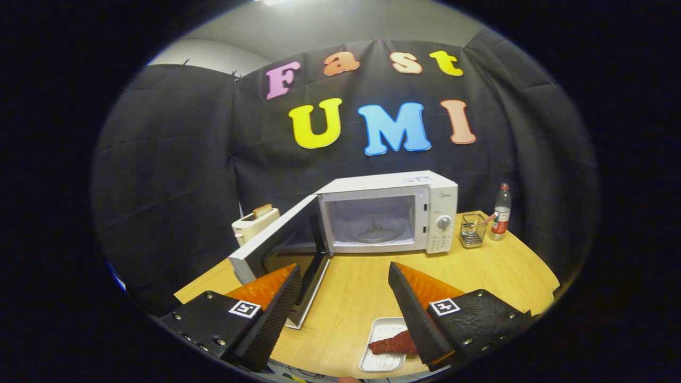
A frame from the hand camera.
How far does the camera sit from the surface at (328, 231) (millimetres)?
521mm
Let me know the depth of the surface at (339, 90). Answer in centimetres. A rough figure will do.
79cm
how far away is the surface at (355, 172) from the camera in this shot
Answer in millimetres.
893mm
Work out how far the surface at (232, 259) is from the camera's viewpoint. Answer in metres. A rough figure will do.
0.16m
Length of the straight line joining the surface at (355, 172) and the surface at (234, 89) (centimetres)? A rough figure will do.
111cm
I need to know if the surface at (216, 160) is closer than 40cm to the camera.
nope
